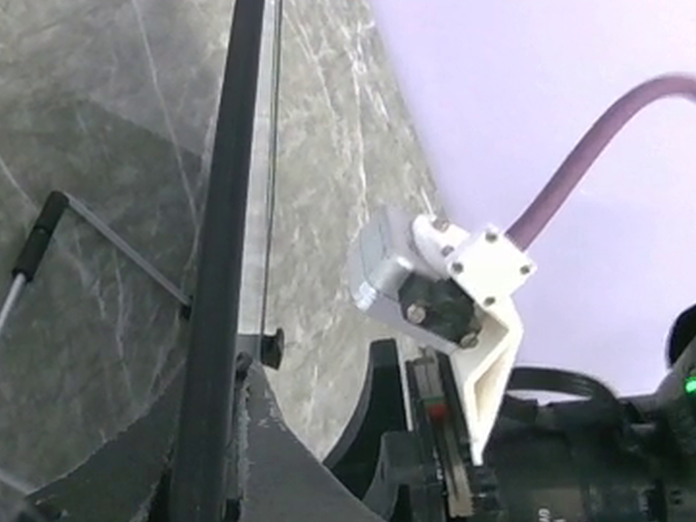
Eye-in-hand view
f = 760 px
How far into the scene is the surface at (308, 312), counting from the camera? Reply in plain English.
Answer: In camera coordinates, the surface at (308, 312) has a depth of 56.9 cm.
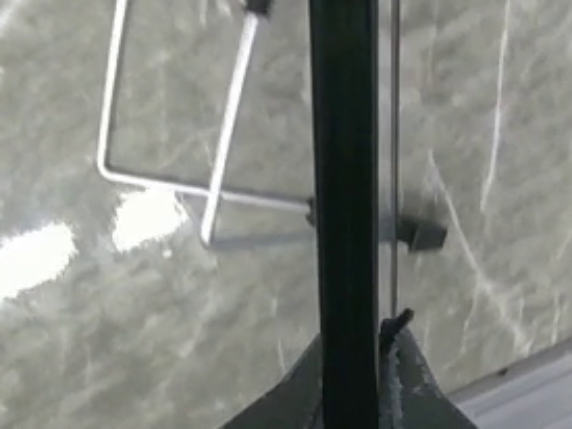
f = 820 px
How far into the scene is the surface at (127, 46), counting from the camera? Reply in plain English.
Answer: In camera coordinates, the surface at (127, 46) has a depth of 39.9 cm.
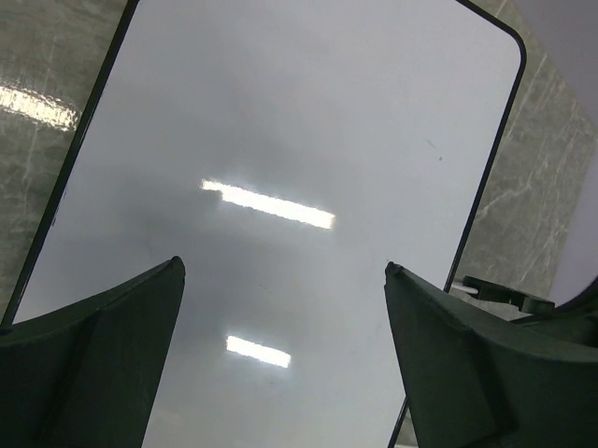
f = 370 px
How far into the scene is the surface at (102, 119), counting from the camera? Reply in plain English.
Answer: In camera coordinates, the surface at (102, 119) has a depth of 23.6 cm.
